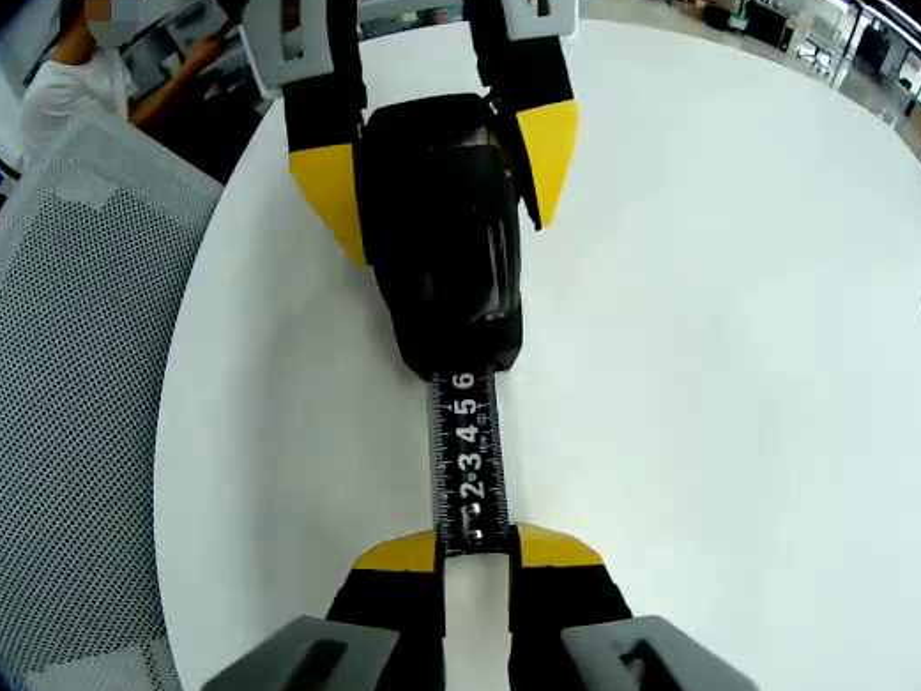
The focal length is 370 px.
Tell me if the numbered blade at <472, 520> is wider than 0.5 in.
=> yes
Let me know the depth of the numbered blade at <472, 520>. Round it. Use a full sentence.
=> The numbered blade at <472, 520> sits 12 cm from the camera.
